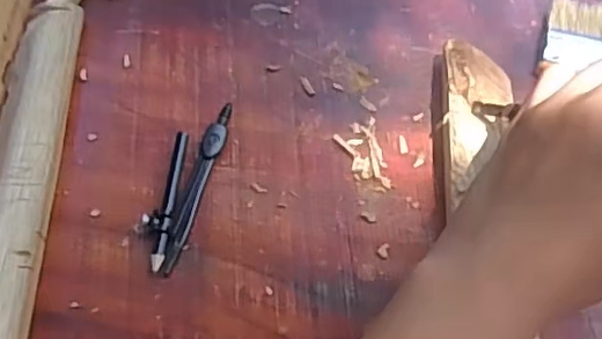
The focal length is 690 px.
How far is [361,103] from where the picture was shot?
41.6 centimetres

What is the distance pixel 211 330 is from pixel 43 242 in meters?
0.102

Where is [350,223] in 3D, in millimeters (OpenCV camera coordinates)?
(26, 30, 373)

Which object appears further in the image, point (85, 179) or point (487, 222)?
point (85, 179)

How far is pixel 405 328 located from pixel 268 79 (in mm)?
199

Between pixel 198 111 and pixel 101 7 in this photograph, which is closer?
pixel 198 111

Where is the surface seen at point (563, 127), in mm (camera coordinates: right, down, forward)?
(109, -17, 289)

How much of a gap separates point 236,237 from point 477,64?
174 millimetres

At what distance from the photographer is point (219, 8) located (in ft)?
1.504

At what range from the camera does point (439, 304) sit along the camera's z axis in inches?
11.08

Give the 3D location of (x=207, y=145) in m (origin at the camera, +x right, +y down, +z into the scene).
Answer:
(-0.053, -0.014, 0.387)

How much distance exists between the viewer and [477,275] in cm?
28.1

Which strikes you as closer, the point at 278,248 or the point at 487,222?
the point at 487,222

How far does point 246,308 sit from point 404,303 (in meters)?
0.091

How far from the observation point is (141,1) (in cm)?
46.3

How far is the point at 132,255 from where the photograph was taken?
1.183 ft

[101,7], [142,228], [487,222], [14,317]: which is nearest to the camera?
[487,222]

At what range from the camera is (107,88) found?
0.420 meters

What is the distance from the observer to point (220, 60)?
0.432 meters

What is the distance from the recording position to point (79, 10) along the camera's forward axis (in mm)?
440

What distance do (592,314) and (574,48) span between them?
0.552 feet

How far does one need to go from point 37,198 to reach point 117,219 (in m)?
0.043

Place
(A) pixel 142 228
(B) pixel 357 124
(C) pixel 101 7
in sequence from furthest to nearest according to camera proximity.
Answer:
(C) pixel 101 7 → (B) pixel 357 124 → (A) pixel 142 228
